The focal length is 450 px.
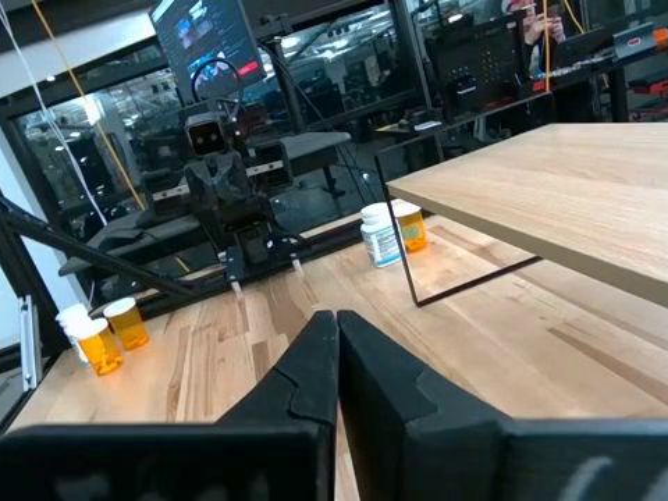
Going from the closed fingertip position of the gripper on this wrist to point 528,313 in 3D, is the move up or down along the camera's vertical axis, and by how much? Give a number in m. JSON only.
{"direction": "down", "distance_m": 0.041}

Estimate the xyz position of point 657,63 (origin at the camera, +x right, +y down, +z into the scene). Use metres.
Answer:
(2.506, -1.458, 3.691)

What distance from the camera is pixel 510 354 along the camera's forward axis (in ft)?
1.282

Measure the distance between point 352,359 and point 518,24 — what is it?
2556mm

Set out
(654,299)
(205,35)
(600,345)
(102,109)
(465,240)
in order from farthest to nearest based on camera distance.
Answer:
(102,109), (205,35), (465,240), (600,345), (654,299)

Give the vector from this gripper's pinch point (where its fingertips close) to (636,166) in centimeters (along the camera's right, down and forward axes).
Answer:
(19.0, -7.2, 19.2)

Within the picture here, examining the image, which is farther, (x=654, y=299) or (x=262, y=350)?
(x=262, y=350)

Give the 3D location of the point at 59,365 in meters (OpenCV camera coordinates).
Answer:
(-0.410, 0.171, 0.638)

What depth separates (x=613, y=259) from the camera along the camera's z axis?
205 mm

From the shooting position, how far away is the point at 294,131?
1606 millimetres

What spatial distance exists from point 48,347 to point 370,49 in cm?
337.5

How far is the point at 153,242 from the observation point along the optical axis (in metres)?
1.014

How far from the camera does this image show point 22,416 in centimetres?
52.2

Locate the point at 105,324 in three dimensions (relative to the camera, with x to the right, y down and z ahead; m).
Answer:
(-0.304, 0.099, 0.574)

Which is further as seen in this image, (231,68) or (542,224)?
(231,68)

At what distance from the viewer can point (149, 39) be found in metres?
3.029

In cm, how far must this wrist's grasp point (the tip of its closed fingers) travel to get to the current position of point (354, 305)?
44.9

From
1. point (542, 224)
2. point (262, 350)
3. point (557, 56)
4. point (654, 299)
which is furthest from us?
point (557, 56)

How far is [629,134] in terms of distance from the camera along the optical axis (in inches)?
14.58

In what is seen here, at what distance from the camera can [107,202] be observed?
3.406 metres

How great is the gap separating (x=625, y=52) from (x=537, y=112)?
508 mm

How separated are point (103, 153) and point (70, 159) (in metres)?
0.247

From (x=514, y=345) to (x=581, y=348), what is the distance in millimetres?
50

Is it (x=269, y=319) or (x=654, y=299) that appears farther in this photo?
(x=269, y=319)

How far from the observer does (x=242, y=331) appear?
0.574 m

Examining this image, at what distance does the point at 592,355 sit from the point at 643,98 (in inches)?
167.24

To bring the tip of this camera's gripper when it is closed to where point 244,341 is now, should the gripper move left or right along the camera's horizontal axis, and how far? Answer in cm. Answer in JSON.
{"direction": "left", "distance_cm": 11.3}
